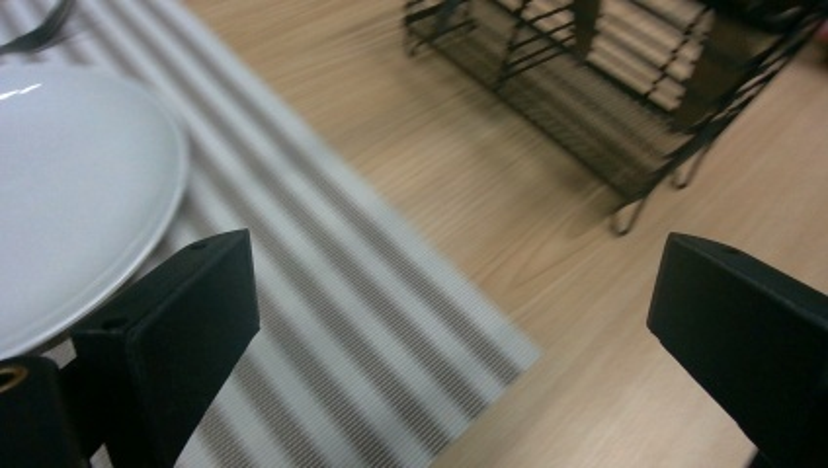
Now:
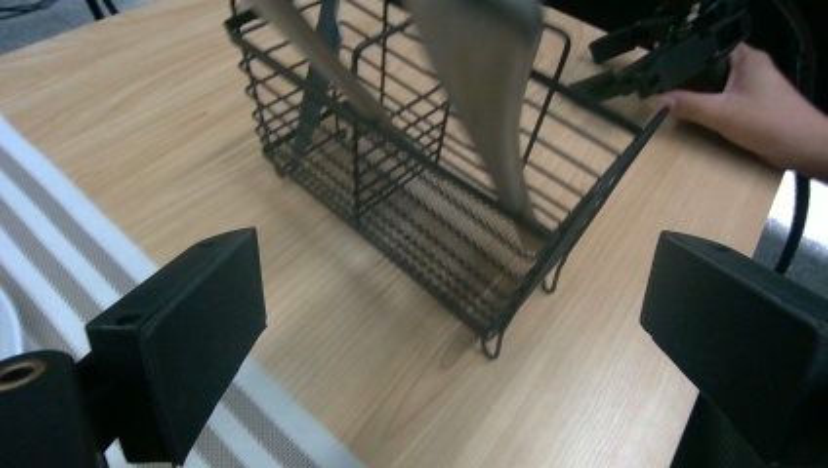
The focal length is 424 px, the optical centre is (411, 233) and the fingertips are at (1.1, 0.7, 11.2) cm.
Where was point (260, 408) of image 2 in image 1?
[394, 241]
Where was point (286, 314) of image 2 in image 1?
[416, 170]
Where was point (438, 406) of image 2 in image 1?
[565, 267]
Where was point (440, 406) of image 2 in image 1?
[567, 268]
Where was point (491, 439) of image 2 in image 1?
[618, 305]
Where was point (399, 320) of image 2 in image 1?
[528, 189]
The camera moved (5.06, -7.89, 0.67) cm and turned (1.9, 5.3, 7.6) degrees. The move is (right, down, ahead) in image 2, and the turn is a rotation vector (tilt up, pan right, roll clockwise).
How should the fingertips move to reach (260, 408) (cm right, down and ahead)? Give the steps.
Same point in image 1: (394, 241)
Lens distortion: small
Corrected for the turn = (394, 241) rotated by (-1.9, -5.3, -7.6) degrees = (357, 260)
Disparity in y = 260 − 408 = -148 px
Pixels from centre = 260 − 233 = 27 px
Depth = (focal length × move down − pixels from centre × move ahead) / disparity = (424 × (-7.89) − 27 × 0.67) / (-148) = (-3345.36 − 18.09) / (-148) = -3363.45 / (-148) = 22.7 cm
Right of the camera = (x − centre x) × depth / focal length = (260 − 411) × 22.7 / 424 = -8.1 cm
Down from the camera = (y − centre y) × depth / focal length = (408 − 233) × 22.7 / 424 = 9.4 cm
Offset = (right, down, depth) − fingertips = (-8.1, 9.4, 22.7) − (1.1, 0.7, 11.2) = (-9.2, 8.7, 11.5) cm
Would the fingertips close on that exact spot? no
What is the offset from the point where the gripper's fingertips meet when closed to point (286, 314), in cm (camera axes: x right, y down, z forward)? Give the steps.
Same point in image 1: (416, 170)
Lens distortion: small
Corrected for the turn = (416, 170) rotated by (-1.9, -5.3, -7.6) degrees = (369, 187)
Disparity in y = 187 − 314 = -127 px
Pixels from centre = 187 − 233 = -46 px
Depth = (focal length × move down − pixels from centre × move ahead) / disparity = (424 × (-7.89) − (-46) × 0.67) / (-127) = (-3345.36 − (-30.82)) / (-127) = -3314.54 / (-127) = 26.1 cm
Right of the camera ≈ -7.8 cm
Down from the camera ≈ 5.1 cm
Offset = (right, down, depth) − fingertips = (-7.8, 5.1, 26.1) − (1.1, 0.7, 11.2) = (-8.9, 4.4, 14.9) cm
Would the fingertips close on that exact spot? no
